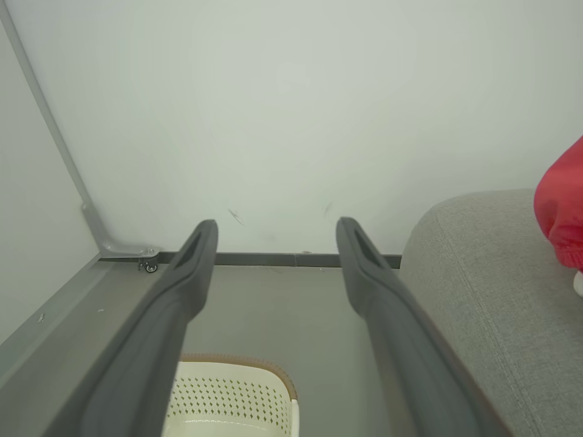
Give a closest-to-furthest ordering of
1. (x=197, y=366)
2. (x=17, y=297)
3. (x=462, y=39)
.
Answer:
1. (x=197, y=366)
2. (x=462, y=39)
3. (x=17, y=297)

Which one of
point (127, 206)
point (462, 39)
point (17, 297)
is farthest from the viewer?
point (127, 206)

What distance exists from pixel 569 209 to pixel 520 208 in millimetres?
201

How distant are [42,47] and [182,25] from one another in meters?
0.399

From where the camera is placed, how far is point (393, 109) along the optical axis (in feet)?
2.152

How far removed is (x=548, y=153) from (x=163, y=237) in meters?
1.007

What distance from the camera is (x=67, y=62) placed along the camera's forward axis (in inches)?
27.09

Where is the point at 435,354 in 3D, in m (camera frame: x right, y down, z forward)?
(0.030, 0.029, 0.067)

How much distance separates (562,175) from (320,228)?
1.942ft

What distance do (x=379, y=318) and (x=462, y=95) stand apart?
689mm

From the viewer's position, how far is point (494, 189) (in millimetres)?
717

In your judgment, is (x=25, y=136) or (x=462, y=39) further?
(x=25, y=136)

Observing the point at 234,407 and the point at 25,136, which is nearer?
the point at 234,407

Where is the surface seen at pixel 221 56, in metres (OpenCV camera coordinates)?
(-0.153, -0.357, 0.643)

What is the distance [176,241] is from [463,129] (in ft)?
2.703

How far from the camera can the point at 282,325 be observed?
730mm

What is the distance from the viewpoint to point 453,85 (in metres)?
0.618

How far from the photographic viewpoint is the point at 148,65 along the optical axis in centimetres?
67.1

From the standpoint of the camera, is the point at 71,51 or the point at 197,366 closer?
the point at 197,366

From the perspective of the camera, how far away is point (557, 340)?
0.830 feet

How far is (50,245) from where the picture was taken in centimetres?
75.8

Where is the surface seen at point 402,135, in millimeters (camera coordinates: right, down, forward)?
(241, -181, 682)

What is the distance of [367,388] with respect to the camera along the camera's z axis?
58.6 cm
